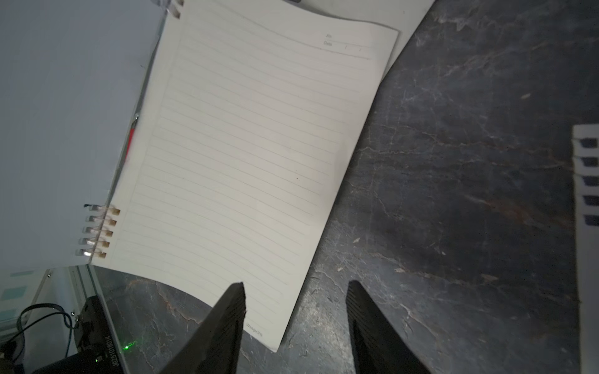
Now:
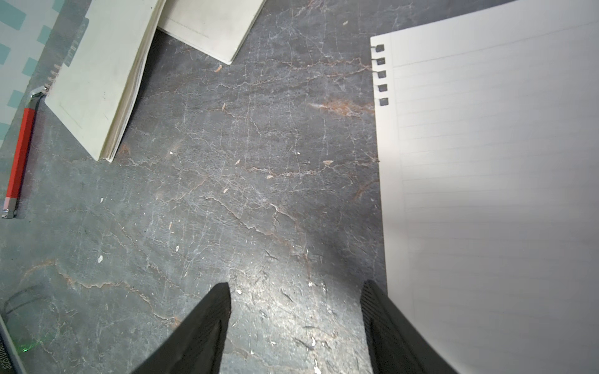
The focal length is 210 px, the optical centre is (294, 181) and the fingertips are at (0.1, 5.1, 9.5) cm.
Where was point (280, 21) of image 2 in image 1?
[420, 79]
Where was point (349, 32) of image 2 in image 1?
[532, 110]
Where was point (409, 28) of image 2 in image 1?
out of view
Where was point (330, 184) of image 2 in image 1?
[492, 307]
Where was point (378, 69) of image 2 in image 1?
[585, 171]
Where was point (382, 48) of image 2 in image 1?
[594, 144]
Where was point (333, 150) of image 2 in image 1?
[499, 264]
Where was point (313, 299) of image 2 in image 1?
out of view
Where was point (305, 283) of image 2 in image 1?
out of view
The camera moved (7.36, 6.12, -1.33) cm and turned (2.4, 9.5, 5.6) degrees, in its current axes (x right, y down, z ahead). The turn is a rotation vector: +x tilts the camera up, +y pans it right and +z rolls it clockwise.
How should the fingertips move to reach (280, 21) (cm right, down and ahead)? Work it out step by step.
In image 1: (420, 79)
Lens distortion: small
Corrected for the turn = (420, 79) rotated by (-2.4, -9.5, -5.6) degrees = (366, 88)
Disparity in x = 366 - 280 = 86 px
Pixels from centre = 366 - 294 = 72 px
Depth = (focal length * move right - pixels from centre * move ahead) / disparity = (210 * 7.36 - 72 * (-1.33)) / 86 = (1545.6 - (-95.76)) / 86 = 1641.36 / 86 = 19.1 cm
Right of the camera: about -1.3 cm
Down from the camera: about -13.6 cm
Offset = (right, down, depth) - fingertips = (-1.3, -13.6, 19.1) - (0.1, 5.1, 9.5) = (-1.4, -18.7, 9.6) cm
Between the fingers? no
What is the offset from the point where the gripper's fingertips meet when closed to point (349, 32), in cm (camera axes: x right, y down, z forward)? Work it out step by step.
In image 1: (532, 110)
Lens distortion: small
Corrected for the turn = (532, 110) rotated by (-2.4, -9.5, -5.6) degrees = (456, 111)
Disparity in x = 456 - 349 = 107 px
Pixels from centre = 456 - 294 = 162 px
Depth = (focal length * move right - pixels from centre * move ahead) / disparity = (210 * 7.36 - 162 * (-1.33)) / 107 = (1545.6 - (-215.46)) / 107 = 1761.06 / 107 = 16.5 cm
Right of the camera: about 4.3 cm
Down from the camera: about -11.0 cm
Offset = (right, down, depth) - fingertips = (4.3, -11.0, 16.5) - (0.1, 5.1, 9.5) = (4.2, -16.1, 7.0) cm
Between the fingers? no
